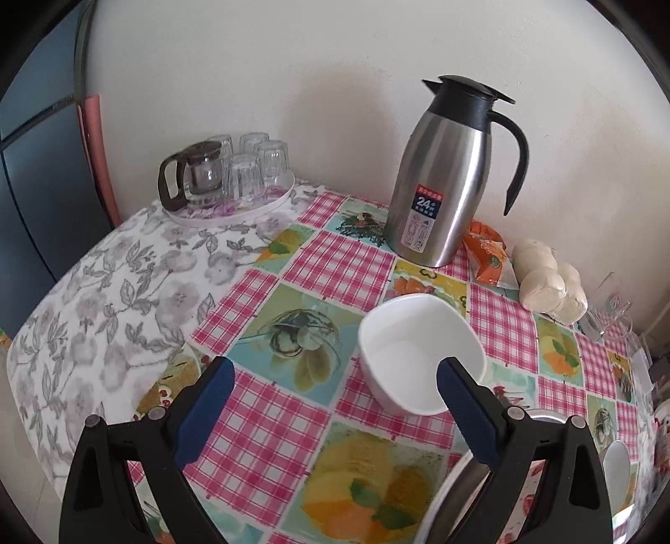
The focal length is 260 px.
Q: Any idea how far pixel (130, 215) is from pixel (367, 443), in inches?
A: 53.8 inches.
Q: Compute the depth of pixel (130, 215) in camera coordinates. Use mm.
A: 939 millimetres.
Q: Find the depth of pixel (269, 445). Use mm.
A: 187 millimetres.
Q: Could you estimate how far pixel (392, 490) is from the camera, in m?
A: 0.166 metres.
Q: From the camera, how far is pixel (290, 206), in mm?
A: 445 millimetres.
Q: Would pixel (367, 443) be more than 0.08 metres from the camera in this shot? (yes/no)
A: Yes.
